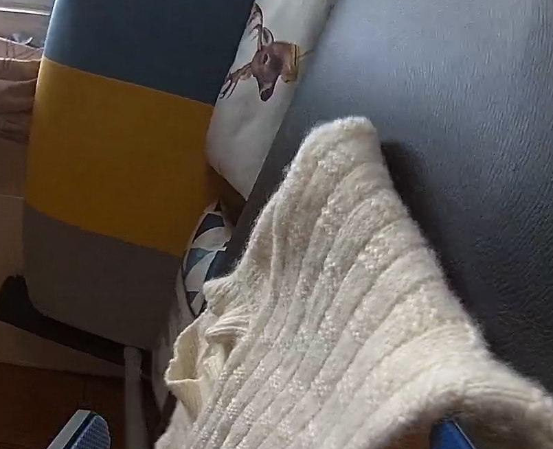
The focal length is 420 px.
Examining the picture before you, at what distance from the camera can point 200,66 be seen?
0.793m

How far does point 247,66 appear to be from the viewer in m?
0.659

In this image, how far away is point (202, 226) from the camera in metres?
0.912

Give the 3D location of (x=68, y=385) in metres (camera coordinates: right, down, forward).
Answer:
(-0.874, 0.646, 1.518)

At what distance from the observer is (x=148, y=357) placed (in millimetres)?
1176

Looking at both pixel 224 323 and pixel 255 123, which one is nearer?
pixel 224 323

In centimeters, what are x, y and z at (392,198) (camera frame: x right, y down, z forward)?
(4.8, -1.2, 17.0)

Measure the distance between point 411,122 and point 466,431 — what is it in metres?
0.140

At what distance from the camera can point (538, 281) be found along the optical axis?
111 millimetres

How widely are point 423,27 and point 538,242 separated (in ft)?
0.416

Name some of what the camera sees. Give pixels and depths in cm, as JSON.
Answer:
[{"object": "sweater", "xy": [333, 359], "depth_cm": 17.3}]

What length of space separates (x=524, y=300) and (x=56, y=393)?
5.862 feet

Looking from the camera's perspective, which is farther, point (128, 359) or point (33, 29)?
point (128, 359)

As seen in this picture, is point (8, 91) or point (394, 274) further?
point (8, 91)

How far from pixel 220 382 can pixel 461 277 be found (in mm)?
204

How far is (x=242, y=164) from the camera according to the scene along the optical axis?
704 mm

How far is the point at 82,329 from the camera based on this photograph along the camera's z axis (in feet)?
3.839

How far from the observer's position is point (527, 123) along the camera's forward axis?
12.4 cm
